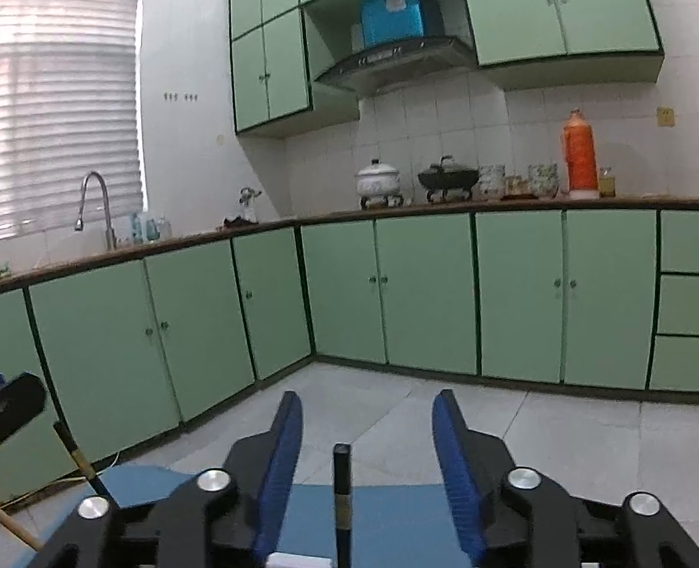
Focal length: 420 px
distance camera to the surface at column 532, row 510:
7 cm.
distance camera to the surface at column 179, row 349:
156 cm.
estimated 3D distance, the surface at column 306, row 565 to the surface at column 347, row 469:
13 cm.
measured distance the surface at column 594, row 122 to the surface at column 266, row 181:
201 cm.
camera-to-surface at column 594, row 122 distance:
164 cm.
